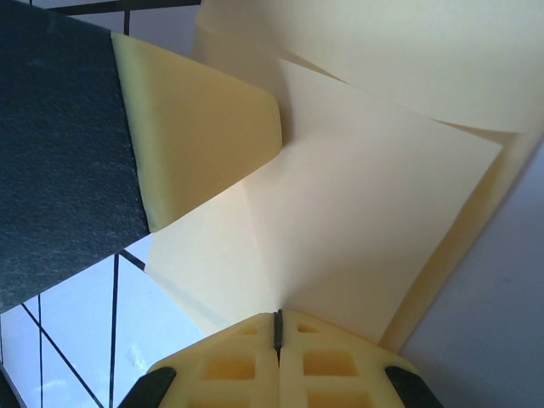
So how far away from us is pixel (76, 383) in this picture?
20.5 centimeters
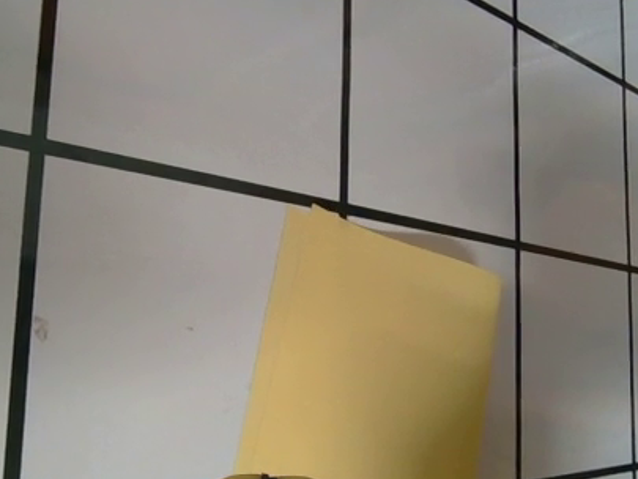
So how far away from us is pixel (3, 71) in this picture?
14.4 centimeters
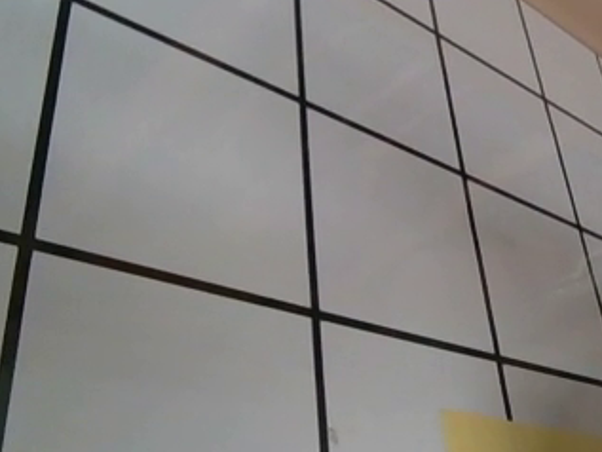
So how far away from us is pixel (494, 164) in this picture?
40.0 centimeters
